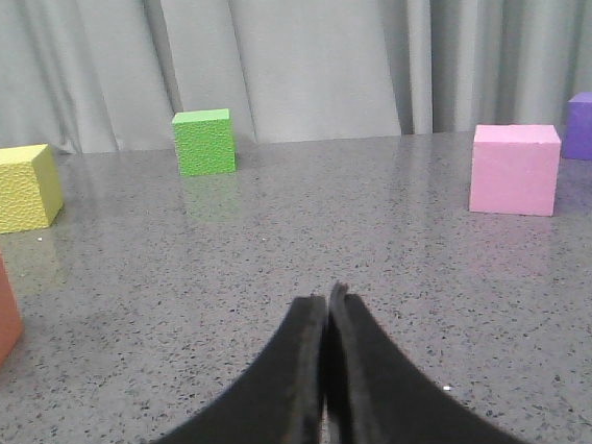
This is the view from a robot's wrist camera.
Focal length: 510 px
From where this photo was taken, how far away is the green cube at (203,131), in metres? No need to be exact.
0.55 metres.

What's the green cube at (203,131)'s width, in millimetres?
60 millimetres.

